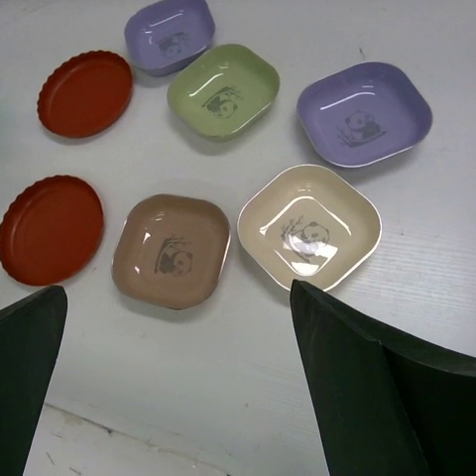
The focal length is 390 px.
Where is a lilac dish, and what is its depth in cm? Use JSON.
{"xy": [362, 114], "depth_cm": 51.5}
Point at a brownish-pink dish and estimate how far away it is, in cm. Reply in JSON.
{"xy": [171, 253], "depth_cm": 51.6}
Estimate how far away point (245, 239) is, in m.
0.49
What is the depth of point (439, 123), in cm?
48.9
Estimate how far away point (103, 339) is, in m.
0.50
